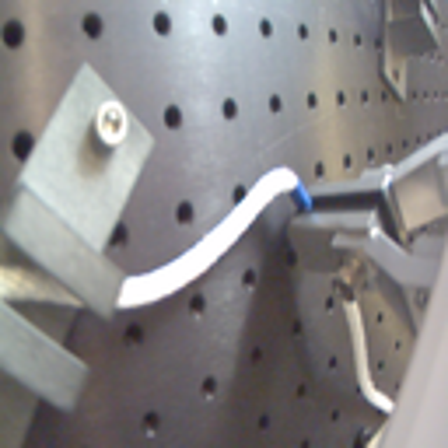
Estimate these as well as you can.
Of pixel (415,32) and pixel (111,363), pixel (111,363) is lower.
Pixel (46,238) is 1.1 inches above the tabletop.
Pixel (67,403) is 1.1 inches above the tabletop.
